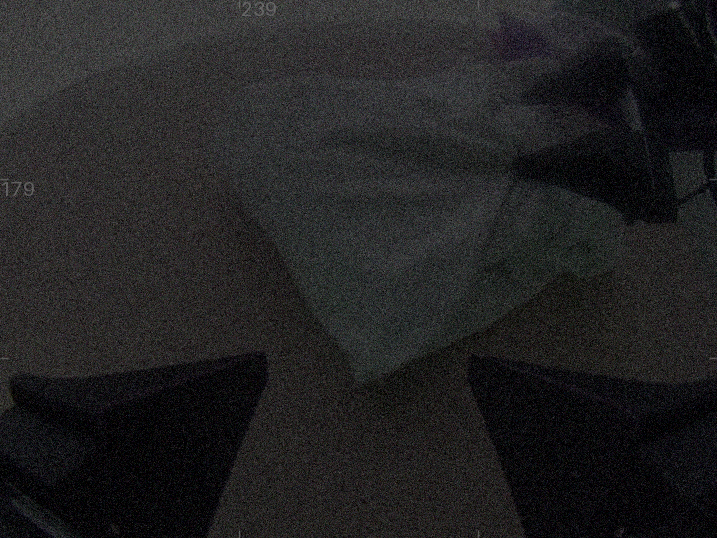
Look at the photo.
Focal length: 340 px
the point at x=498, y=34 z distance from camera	14.3 inches.
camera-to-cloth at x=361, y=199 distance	5.4 inches.
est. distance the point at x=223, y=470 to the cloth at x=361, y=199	4.3 inches.
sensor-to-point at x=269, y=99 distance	5.3 inches.
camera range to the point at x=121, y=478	1.6 inches.
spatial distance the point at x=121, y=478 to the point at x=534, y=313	9.4 inches.
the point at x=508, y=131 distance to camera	7.4 inches.
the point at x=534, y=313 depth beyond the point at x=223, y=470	5.4 inches.
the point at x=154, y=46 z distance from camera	8.0 inches.
